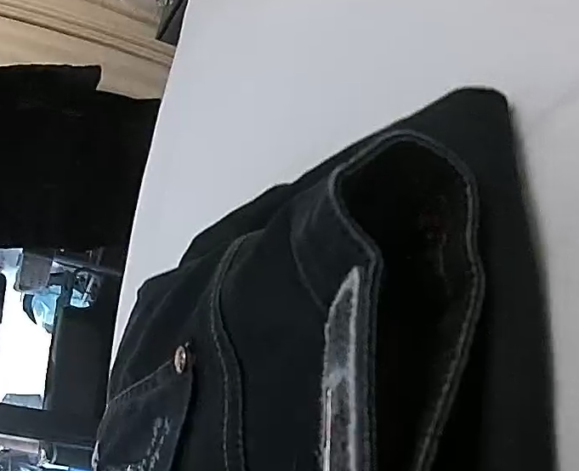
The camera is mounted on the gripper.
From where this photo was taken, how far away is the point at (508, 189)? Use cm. roughly 15.2 centimeters
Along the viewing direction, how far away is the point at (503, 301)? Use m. roughly 0.134 meters
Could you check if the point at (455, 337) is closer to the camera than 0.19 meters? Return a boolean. true
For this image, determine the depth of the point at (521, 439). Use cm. roughly 11.5 centimeters
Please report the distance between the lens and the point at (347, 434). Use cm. roughly 10.6 centimeters
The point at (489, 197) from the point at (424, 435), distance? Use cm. roughly 7.6 centimeters
